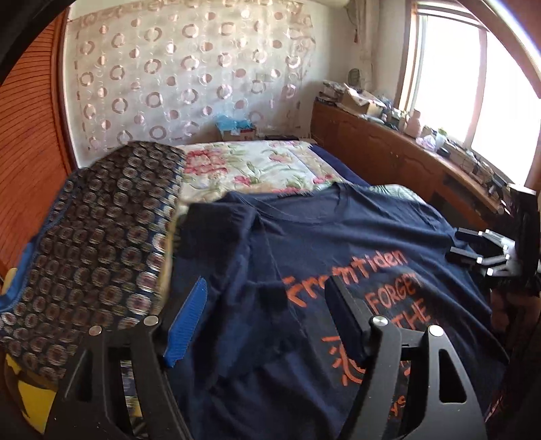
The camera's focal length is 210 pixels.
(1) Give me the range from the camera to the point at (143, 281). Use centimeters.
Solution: approximately 12.5cm
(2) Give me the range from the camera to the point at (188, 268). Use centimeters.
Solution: approximately 18.9cm
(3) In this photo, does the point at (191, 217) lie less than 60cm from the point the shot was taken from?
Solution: yes
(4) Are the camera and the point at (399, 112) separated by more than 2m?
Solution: no
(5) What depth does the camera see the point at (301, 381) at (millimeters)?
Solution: approximately 126mm
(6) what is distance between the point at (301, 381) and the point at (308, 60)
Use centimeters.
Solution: approximately 217.4cm
